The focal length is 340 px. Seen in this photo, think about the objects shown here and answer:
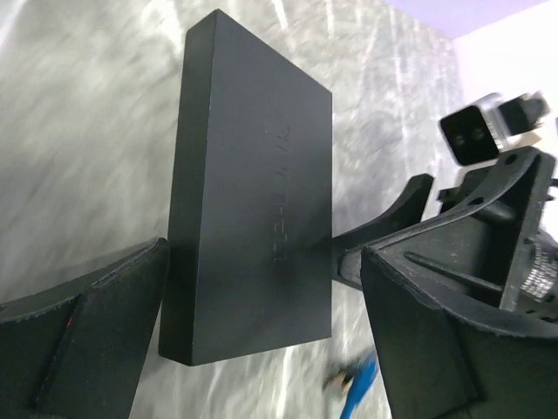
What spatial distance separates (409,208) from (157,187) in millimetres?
182

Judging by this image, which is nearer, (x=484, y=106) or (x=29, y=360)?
(x=29, y=360)

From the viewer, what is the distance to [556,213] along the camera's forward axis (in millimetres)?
646

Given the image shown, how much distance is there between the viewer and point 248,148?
0.17 metres

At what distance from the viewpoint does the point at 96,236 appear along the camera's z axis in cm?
13.3

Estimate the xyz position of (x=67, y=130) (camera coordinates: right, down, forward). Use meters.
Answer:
(-0.080, -0.031, 0.129)

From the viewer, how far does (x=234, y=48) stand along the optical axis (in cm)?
16.6

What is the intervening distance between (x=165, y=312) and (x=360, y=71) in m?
0.28

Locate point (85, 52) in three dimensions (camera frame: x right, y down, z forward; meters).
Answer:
(-0.078, -0.064, 0.136)

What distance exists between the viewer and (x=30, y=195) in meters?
0.12

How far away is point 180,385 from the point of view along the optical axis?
0.15 meters

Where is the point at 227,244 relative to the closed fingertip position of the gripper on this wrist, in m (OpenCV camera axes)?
(-0.016, -0.003, 0.001)

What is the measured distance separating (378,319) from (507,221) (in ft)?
0.34

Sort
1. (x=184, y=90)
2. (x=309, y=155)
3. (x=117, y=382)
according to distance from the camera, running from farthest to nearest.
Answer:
(x=309, y=155) > (x=184, y=90) > (x=117, y=382)

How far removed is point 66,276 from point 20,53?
8.1 cm

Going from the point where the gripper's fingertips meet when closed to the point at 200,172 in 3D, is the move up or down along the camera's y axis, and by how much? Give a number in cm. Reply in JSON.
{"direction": "up", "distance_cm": 3.4}

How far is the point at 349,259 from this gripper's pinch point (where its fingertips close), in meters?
0.05

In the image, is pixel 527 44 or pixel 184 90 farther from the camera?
pixel 527 44

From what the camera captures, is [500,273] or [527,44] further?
[527,44]

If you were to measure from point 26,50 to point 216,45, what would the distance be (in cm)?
7.4

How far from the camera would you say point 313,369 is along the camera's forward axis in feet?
0.75

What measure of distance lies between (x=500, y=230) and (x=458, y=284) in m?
0.04

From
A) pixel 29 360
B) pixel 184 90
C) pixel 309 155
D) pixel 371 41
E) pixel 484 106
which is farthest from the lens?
pixel 371 41

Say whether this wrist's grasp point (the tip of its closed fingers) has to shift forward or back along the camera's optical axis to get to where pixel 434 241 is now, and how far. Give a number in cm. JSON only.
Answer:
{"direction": "forward", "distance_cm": 2.4}

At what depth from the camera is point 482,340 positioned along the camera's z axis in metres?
0.06

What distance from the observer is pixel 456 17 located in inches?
21.25

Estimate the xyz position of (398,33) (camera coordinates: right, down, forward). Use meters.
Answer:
(0.146, -0.217, 0.412)
